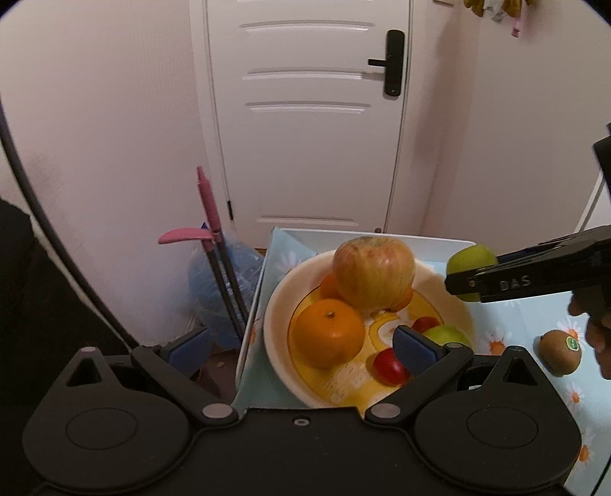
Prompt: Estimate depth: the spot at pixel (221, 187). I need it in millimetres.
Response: 1273 millimetres

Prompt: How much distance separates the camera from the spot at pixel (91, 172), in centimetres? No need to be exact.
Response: 50 centimetres

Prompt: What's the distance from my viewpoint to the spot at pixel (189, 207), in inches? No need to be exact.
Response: 41 inches

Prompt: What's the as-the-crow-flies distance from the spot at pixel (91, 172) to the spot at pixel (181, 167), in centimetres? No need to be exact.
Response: 47 centimetres

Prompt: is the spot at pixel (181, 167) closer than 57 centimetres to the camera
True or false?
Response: false

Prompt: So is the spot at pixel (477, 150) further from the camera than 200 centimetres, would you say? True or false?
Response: false

